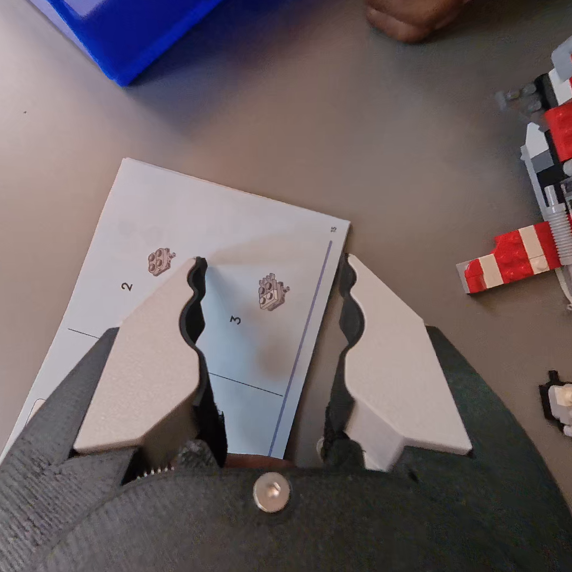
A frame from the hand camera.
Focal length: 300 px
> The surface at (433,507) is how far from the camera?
Looks like 1.9in.
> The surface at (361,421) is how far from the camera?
Looks like 2.7in.
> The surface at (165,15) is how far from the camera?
Looks like 5.3in.
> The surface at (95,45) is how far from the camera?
Looks like 4.8in.
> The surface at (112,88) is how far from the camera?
Looks like 6.5in.
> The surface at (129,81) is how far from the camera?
Looks like 6.3in.
